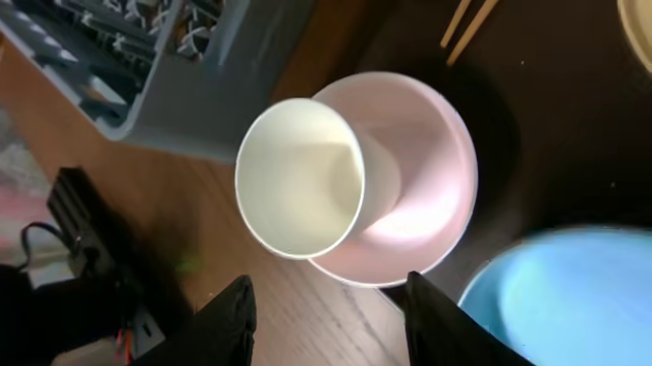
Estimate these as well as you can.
How far left or right should I steer the arm to line up with the light blue bowl at (557, 296)? A rough figure will do. Right by 5 in
Question for the scene: gripper goes 3 in ahead in its facing direction — is the light blue bowl at (557, 296) still beyond it? True or false? False
How far am I from the small white cup at (295, 188), measured at the fingertips? A rough figure will do. 4 in
